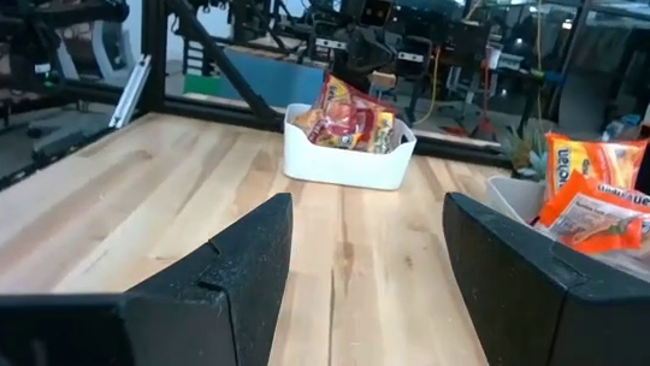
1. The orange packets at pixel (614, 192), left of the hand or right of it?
right
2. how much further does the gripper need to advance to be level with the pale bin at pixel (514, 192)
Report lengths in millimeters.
333 mm
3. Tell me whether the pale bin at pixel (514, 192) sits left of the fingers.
nope
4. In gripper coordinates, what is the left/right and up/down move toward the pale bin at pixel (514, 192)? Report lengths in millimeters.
202 mm right; 165 mm down
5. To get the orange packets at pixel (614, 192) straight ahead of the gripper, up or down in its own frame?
down
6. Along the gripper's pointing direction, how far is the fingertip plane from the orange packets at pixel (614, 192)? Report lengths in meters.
0.227 m
